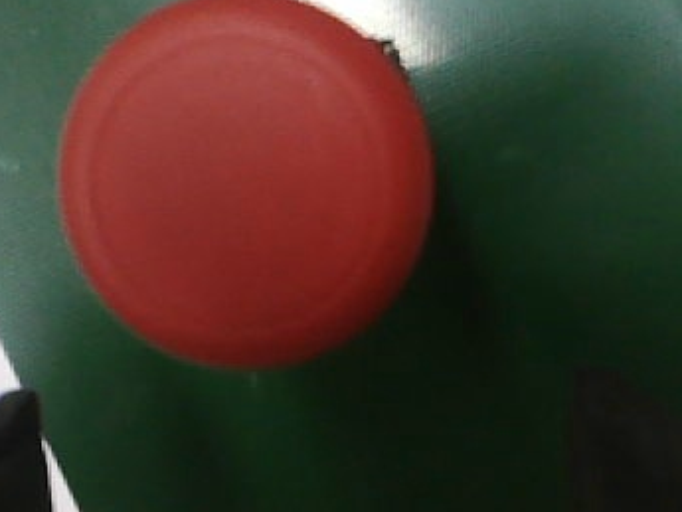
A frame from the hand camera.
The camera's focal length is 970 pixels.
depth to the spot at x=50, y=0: 170 millimeters
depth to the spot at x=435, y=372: 172 millimeters
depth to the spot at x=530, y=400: 171 millimeters
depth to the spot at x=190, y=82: 96 millimeters
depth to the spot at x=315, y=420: 174 millimeters
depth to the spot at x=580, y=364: 170 millimeters
